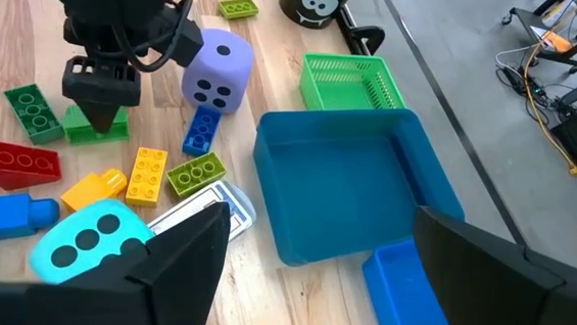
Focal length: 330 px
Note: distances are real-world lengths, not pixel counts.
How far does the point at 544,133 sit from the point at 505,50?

About 81.9 centimeters

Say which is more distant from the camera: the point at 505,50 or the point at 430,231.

The point at 505,50

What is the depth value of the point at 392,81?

About 53.7 centimeters

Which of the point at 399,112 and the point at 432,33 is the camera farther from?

The point at 432,33

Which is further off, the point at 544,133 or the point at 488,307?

The point at 544,133

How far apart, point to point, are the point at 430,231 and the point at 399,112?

About 43.0 centimeters

